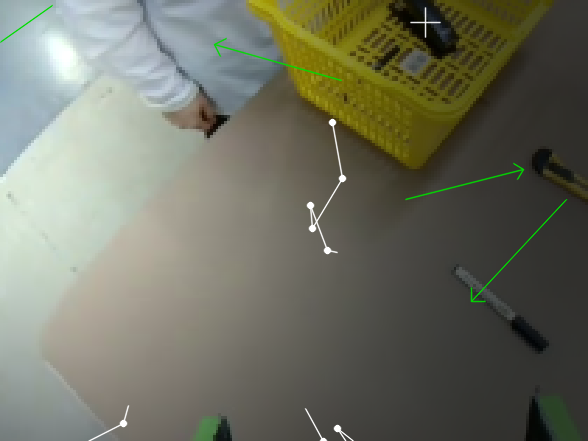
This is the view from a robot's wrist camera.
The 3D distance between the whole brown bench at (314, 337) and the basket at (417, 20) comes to 434 mm.
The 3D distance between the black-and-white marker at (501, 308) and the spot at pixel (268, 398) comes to 275 mm.
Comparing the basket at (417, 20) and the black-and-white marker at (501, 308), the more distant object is the basket.
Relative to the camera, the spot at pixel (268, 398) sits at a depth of 553 mm.
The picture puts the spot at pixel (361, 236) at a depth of 611 mm.
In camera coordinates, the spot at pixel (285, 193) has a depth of 638 mm.
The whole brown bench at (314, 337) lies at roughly 573 mm from the camera.
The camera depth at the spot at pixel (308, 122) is 672 mm.
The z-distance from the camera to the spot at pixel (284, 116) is 678 mm.
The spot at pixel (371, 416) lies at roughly 536 mm from the camera.
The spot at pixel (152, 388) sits 567 mm from the camera.
